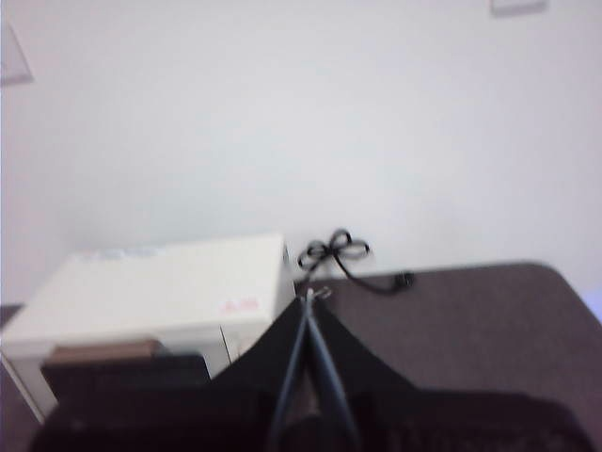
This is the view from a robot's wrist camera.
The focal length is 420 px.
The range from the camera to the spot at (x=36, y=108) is 771 mm.
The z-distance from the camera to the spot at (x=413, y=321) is 769 mm.
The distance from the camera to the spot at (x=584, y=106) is 743 mm.
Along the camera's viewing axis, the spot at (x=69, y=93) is 757 mm out.
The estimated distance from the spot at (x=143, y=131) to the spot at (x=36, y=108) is 193 mm.
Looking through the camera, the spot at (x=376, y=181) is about 818 mm away.
